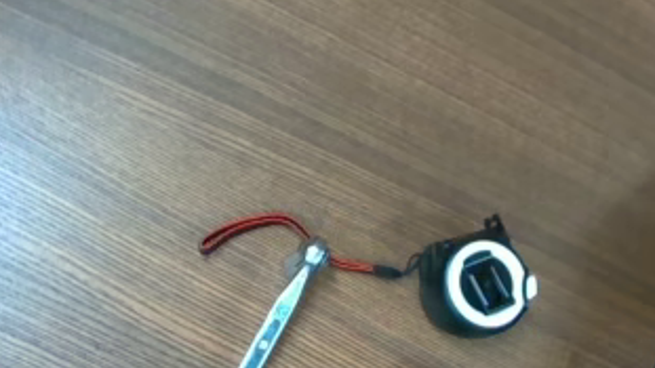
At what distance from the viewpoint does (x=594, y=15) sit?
461 mm

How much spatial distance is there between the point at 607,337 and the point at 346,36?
0.237m

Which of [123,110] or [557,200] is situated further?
[557,200]

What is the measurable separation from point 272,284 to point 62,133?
136 mm

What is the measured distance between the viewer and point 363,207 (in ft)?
1.270

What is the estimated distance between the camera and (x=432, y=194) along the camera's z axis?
1.308ft

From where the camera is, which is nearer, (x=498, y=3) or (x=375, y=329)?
(x=375, y=329)

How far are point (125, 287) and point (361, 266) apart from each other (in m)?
0.124

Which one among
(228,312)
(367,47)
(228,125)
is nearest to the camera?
(228,312)

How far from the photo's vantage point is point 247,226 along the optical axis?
0.368 m

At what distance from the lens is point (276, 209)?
0.375 meters

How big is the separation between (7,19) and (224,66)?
11.7 centimetres

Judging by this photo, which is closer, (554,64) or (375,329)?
(375,329)

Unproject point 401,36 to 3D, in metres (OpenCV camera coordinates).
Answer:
(0.046, -0.091, 0.421)

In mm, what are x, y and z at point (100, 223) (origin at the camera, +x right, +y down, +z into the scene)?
(-116, 20, 352)

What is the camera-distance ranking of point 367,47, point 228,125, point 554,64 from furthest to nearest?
point 554,64, point 367,47, point 228,125

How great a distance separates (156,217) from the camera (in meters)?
0.359

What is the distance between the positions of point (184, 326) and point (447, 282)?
136 mm

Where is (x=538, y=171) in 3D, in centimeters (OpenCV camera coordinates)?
(13.0, -0.8, 41.9)

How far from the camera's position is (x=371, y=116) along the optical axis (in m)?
0.403

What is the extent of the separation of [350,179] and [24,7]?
0.662 feet

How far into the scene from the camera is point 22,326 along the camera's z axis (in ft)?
1.087

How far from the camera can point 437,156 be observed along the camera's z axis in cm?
40.5
